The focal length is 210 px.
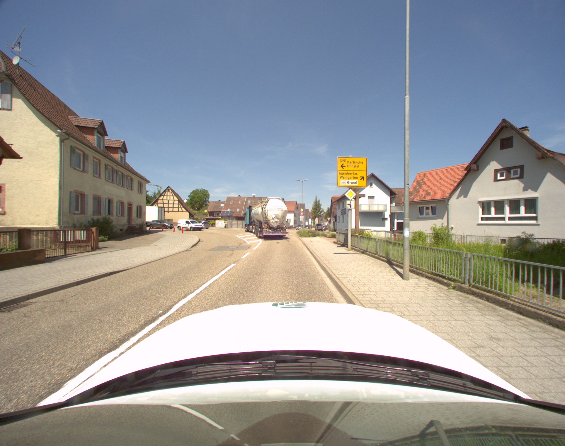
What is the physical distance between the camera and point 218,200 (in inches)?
2380

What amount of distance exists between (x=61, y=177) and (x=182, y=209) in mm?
34864

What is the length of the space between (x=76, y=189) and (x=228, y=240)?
1129 cm

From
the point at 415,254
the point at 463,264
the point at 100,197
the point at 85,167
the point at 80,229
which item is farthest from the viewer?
the point at 100,197

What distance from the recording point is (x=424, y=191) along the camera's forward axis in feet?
67.1

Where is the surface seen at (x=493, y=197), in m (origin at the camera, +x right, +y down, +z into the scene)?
(15.26, -1.76, 15.56)

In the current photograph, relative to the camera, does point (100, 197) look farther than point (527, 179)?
Yes

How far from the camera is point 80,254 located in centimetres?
1050

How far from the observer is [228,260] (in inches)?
347

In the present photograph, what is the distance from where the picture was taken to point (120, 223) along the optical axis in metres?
22.3

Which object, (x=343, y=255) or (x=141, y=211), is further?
(x=141, y=211)

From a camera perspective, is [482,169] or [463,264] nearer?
[463,264]

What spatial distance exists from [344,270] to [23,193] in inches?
760

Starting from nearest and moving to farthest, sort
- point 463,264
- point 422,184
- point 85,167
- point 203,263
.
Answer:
point 463,264, point 203,263, point 85,167, point 422,184

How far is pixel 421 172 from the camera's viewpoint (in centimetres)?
2240

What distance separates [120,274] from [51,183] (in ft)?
41.0

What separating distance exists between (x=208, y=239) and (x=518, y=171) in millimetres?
24747

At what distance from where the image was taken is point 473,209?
54.5 feet

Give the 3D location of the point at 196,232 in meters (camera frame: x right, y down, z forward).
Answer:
(-13.40, 1.56, 31.42)

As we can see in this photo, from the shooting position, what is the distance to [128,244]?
586 inches

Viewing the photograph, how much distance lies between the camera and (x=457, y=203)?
17.6 metres

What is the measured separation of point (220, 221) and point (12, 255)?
135 feet

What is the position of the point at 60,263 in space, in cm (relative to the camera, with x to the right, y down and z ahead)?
(-815, 149, 764)
